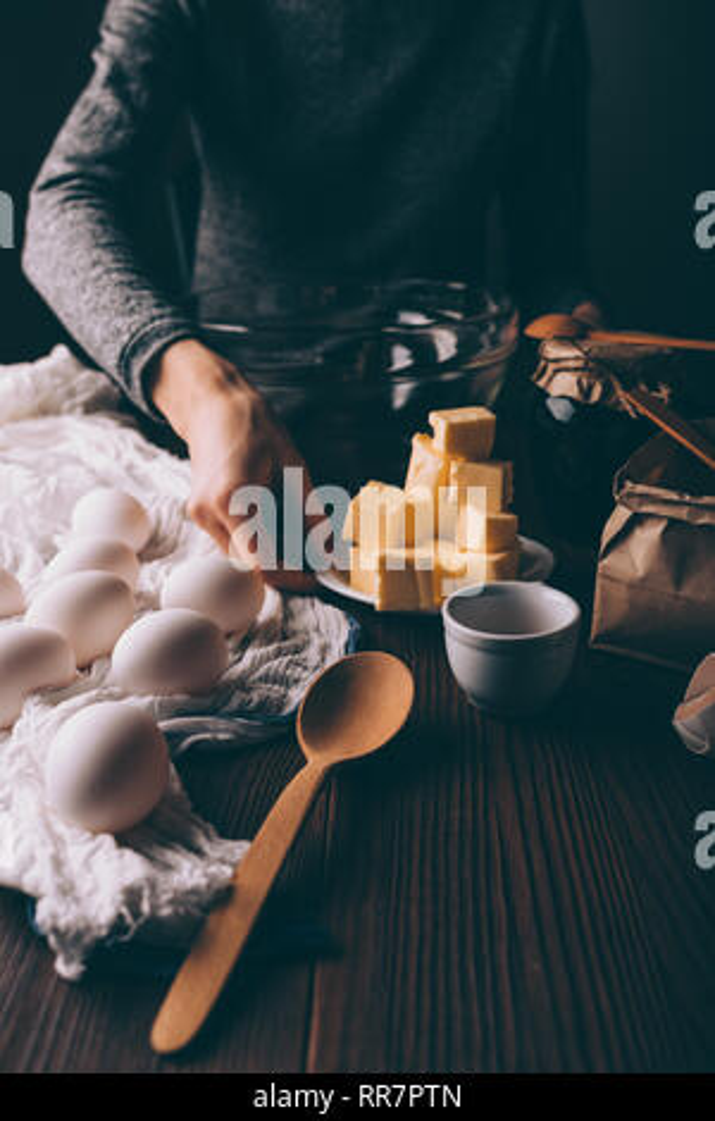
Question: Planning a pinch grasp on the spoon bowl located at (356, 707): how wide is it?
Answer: 4.4 centimeters

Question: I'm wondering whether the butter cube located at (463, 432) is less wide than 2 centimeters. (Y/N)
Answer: N

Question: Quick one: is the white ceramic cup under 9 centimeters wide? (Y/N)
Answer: Y

